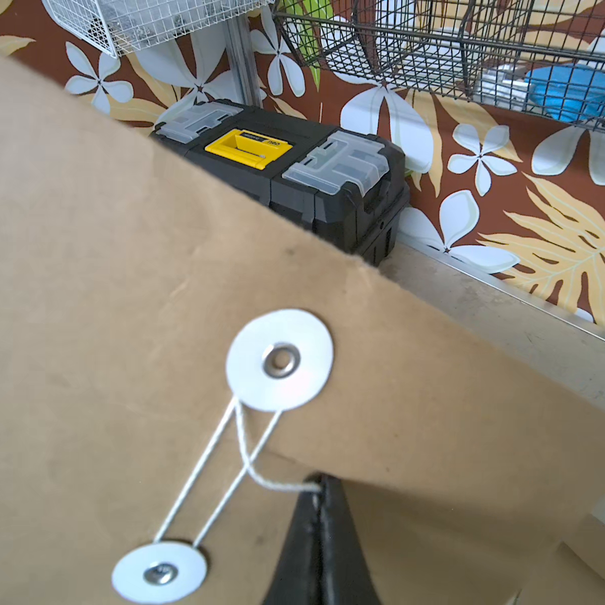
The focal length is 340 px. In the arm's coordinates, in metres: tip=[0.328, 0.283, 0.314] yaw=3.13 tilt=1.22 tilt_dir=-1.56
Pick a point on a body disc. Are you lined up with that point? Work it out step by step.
Body disc: pixel (159, 572)
Spot straight below the gripper: (319, 495)
Gap right in the picture ≈ -0.042 m
Gap up in the picture ≈ -0.016 m
Picture right, in the arm's axes = (cos(yaw), sin(yaw)) = (cos(3.13), sin(3.13)) = (-1.000, 0.012)
Picture up, in the arm's axes = (-sin(yaw), cos(yaw)) = (-0.012, -1.000)
Move = gap right * picture right + gap up * picture up = -0.042 * (-1.000, 0.012) + (-0.016) * (-0.012, -1.000) = (0.042, 0.015) m
New position = tip + move = (0.328, 0.283) + (0.042, 0.015) = (0.370, 0.298) m
Length of the move = sqrt(0.042^2 + 0.015^2) = 0.045 m
Lined up (within 0.02 m)? 0.045 >= 0.02, so no
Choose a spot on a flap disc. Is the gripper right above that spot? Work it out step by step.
Flap disc: pixel (279, 360)
Spot straight below the gripper: (319, 495)
Gap right in the picture ≈ -0.006 m
Gap up in the picture ≈ 0.015 m
Picture right, in the arm's axes = (cos(yaw), sin(yaw)) = (cos(3.13), sin(3.13)) = (-1.000, 0.012)
Picture up, in the arm's axes = (-sin(yaw), cos(yaw)) = (-0.012, -1.000)
Move = gap right * picture right + gap up * picture up = -0.006 * (-1.000, 0.012) + 0.015 * (-0.012, -1.000) = (0.006, -0.015) m
New position = tip + move = (0.328, 0.283) + (0.006, -0.015) = (0.334, 0.268) m
Length of the move = sqrt(0.006^2 + (-0.015)^2) = 0.016 m
Lined up (within 0.02 m)? 0.016 < 0.02, so yes
